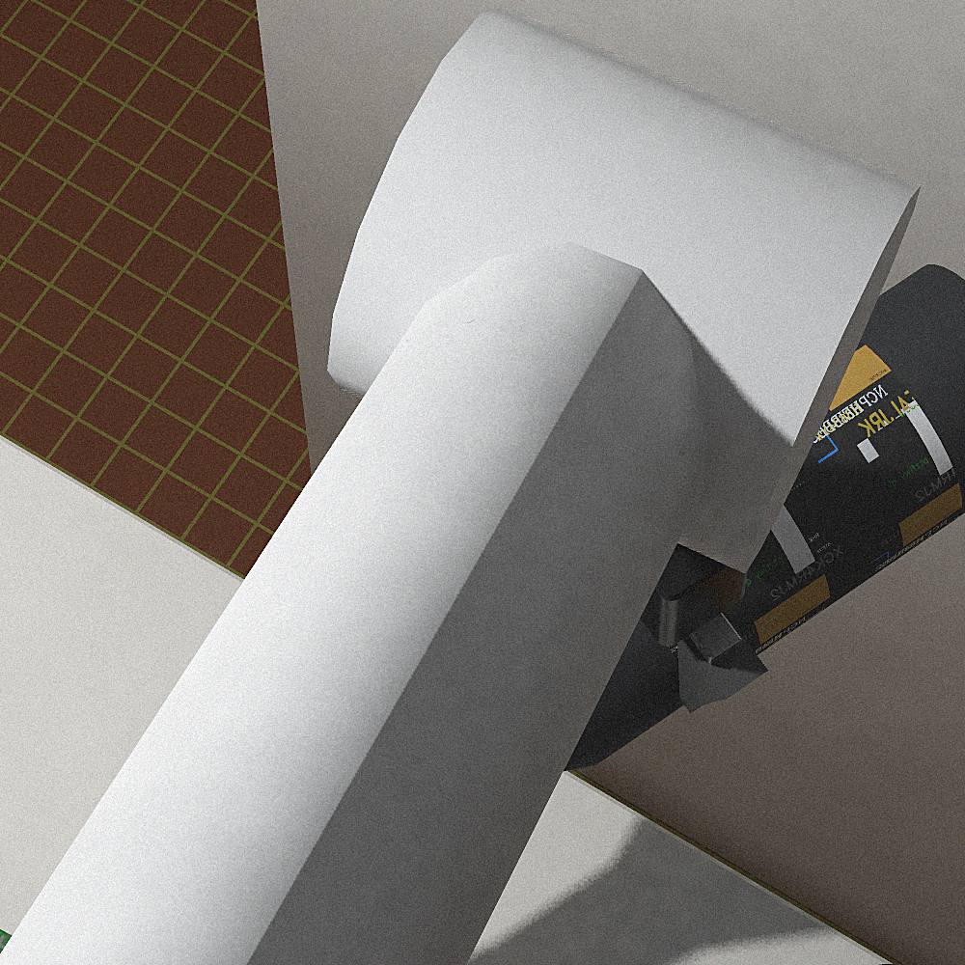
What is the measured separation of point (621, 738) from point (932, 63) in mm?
245

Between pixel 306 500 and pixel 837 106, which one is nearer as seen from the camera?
pixel 306 500

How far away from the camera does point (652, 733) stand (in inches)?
65.45

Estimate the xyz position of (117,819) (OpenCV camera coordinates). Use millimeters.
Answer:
(-65, 60, 467)

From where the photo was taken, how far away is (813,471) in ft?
2.74

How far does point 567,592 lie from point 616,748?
0.34 m

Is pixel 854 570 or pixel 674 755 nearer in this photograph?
pixel 854 570

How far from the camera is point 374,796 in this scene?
0.47 m

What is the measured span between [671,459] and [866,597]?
2.461ft

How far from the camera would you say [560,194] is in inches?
22.37

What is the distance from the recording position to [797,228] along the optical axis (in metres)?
0.57

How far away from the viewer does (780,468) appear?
56.5 cm

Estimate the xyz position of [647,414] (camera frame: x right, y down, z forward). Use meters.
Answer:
(0.034, -0.014, 0.546)

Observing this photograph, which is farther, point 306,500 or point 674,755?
point 674,755

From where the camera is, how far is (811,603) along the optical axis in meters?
0.85

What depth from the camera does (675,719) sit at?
1611 millimetres

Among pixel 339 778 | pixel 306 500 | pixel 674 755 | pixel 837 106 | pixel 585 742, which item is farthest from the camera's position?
pixel 674 755

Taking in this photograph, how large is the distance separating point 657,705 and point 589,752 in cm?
2.6

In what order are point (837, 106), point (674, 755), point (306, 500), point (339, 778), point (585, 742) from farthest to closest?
point (674, 755)
point (837, 106)
point (585, 742)
point (306, 500)
point (339, 778)

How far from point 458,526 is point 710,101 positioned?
142mm

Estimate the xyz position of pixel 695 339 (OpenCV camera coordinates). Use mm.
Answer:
(45, -31, 563)

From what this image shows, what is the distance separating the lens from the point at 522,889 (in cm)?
95.9

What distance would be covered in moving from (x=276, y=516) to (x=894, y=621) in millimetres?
702
